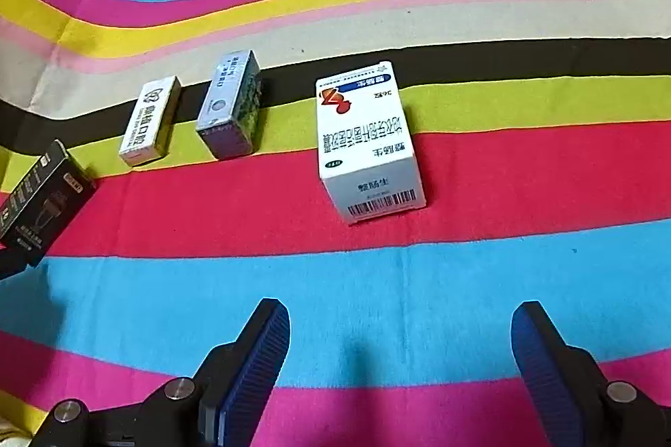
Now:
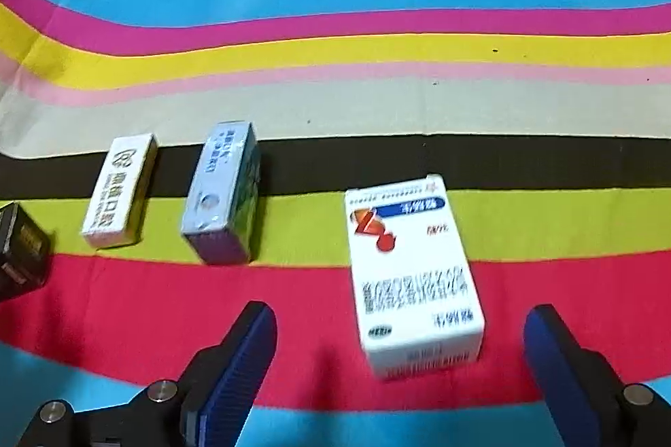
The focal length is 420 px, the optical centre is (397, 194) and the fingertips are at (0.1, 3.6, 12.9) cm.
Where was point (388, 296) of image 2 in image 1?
[341, 140]
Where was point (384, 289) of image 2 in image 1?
[339, 136]
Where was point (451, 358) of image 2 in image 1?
[398, 194]
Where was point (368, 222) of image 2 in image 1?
[331, 96]
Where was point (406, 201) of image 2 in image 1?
[362, 79]
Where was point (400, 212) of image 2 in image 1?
[356, 87]
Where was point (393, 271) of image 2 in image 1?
[347, 124]
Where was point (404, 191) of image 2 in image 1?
[361, 73]
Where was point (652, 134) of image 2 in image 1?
[607, 35]
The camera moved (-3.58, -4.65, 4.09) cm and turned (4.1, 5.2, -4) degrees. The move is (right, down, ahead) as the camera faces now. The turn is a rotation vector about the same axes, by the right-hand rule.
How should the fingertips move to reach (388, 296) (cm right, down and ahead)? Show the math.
Match in image 1: (341, 140)
Lens distortion: small
Corrected for the turn = (341, 140) rotated by (-4.1, -5.2, 4) degrees = (305, 165)
Parallax in y = 165 - 296 = -131 px
Pixels from centre = 165 - 194 = -29 px
Depth = (focal length × move down - pixels from centre × move ahead) / parallax = (420 × (-4.65) - (-29) × 4.09) / (-131) = (-1953 - (-118.61)) / (-131) = -1834.39 / (-131) = 14.0 cm
Right of the camera = (x - centre x) × depth / focal length = (388 - 397) × 14.0 / 420 = -0.3 cm
Down from the camera = (y - centre y) × depth / focal length = (296 - 194) × 14.0 / 420 = 3.4 cm
From the fingertips = (right, down, depth) - fingertips = (-0.3, 3.4, 14.0) - (0.1, 3.6, 12.9) = (-0.4, -0.2, 1.1) cm
Would closing now pinch that exact spot? maybe
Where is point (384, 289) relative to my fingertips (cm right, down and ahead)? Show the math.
Match in image 1: (339, 136)
Lens distortion: small
Corrected for the turn = (339, 136) rotated by (-4.1, -5.2, 4) degrees = (303, 160)
Parallax in y = 160 - 289 = -129 px
Pixels from centre = 160 - 194 = -34 px
Depth = (focal length × move down - pixels from centre × move ahead) / parallax = (420 × (-4.65) - (-34) × 4.09) / (-129) = (-1953 - (-139.06)) / (-129) = -1813.94 / (-129) = 14.1 cm
Right of the camera = (x - centre x) × depth / focal length = (384 - 397) × 14.1 / 420 = -0.4 cm
Down from the camera = (y - centre y) × depth / focal length = (289 - 194) × 14.1 / 420 = 3.2 cm
From the fingertips = (right, down, depth) - fingertips = (-0.4, 3.2, 14.1) - (0.1, 3.6, 12.9) = (-0.5, -0.4, 1.2) cm
Would closing now pinch that exact spot? maybe
